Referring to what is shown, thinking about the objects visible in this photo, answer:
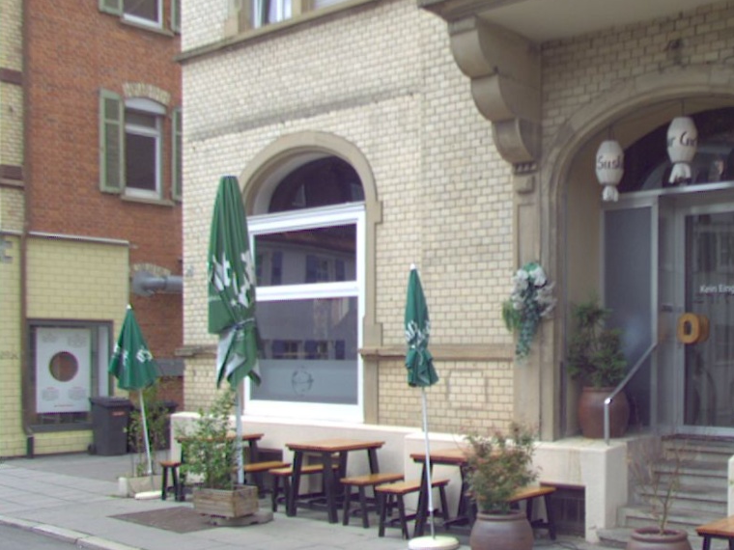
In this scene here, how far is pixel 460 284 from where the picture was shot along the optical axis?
938 centimetres

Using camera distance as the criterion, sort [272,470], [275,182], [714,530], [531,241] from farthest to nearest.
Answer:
1. [275,182]
2. [272,470]
3. [531,241]
4. [714,530]

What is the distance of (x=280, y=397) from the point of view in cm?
1186

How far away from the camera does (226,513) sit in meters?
9.48

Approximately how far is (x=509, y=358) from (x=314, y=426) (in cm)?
316

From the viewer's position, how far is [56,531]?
9.92 m

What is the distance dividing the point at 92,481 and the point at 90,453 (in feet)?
10.2

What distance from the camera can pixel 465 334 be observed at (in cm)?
925

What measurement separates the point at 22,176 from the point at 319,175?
659cm

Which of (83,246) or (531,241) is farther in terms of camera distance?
(83,246)

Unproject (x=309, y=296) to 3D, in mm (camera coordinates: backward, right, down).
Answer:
(-11471, -664, 263)

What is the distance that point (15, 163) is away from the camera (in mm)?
17764

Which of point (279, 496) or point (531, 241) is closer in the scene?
point (531, 241)

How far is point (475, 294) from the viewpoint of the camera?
9.22 meters

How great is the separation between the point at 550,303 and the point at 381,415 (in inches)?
111

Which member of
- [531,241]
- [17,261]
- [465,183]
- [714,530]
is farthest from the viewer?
[17,261]

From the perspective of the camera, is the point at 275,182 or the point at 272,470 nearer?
the point at 272,470

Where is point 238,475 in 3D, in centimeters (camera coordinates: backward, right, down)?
(-961, -127, 194)

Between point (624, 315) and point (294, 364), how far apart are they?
5.34 meters

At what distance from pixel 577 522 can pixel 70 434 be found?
1204cm

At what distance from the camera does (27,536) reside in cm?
1000

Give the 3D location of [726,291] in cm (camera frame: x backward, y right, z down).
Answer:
(-861, 330, 14)

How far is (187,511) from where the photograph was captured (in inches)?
429
